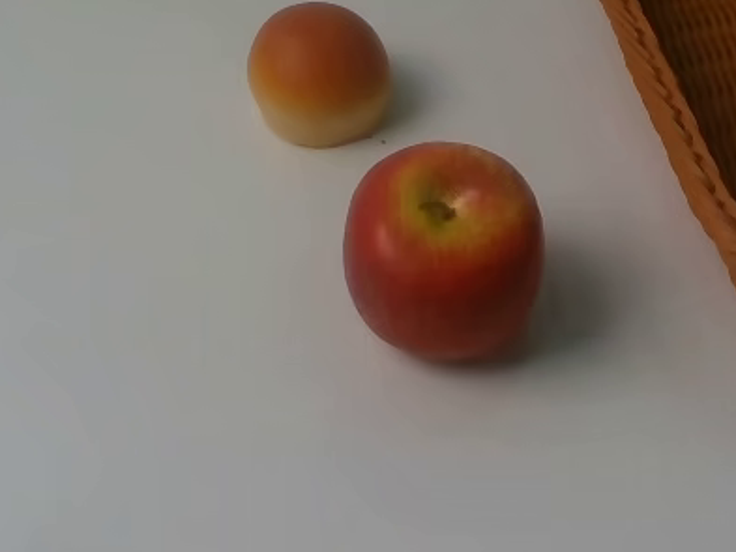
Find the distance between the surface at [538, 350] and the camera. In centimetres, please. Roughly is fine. 47 centimetres.
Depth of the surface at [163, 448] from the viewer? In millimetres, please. 451 millimetres.
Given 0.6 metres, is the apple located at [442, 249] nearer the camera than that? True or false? True.
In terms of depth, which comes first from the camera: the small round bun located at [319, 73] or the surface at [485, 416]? The surface at [485, 416].
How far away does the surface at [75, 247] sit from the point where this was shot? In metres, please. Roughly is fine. 0.52 metres.
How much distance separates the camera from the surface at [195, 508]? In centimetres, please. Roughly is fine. 43 centimetres.
